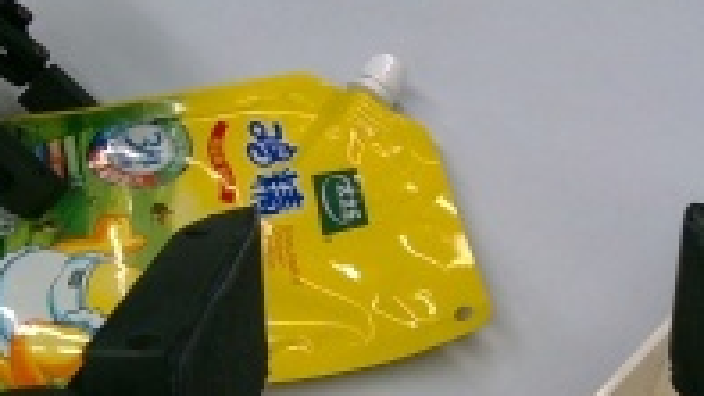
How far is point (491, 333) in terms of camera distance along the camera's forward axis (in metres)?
0.287

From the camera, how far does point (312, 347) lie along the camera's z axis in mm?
280

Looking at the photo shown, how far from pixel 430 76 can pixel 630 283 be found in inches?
5.48

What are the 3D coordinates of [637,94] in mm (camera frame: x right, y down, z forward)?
(133, -48, 354)

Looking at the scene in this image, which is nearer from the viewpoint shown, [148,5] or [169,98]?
[169,98]

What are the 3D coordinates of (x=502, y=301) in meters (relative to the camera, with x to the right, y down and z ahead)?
(0.058, 0.040, 0.295)

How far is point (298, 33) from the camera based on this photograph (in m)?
0.399

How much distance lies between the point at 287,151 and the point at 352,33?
90mm

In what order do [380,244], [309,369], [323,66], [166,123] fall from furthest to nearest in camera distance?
[323,66] > [166,123] > [380,244] > [309,369]

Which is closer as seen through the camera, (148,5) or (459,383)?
(459,383)

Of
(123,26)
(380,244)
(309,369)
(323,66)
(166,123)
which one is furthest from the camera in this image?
(123,26)

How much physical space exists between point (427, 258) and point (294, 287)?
0.168ft

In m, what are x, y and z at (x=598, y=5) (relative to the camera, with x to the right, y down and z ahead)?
(0.127, -0.099, 0.393)

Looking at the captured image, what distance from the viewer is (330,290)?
0.294m

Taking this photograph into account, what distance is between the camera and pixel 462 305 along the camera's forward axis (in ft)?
0.917

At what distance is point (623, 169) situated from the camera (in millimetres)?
328

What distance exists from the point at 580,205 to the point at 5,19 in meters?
0.255

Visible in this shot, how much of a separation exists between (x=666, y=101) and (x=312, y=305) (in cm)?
18.9

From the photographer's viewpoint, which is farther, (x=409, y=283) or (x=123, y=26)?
(x=123, y=26)

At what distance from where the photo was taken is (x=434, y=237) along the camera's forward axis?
0.987ft

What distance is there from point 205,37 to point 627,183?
0.724 ft

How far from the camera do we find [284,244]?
31.2cm

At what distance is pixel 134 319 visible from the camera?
0.074 metres
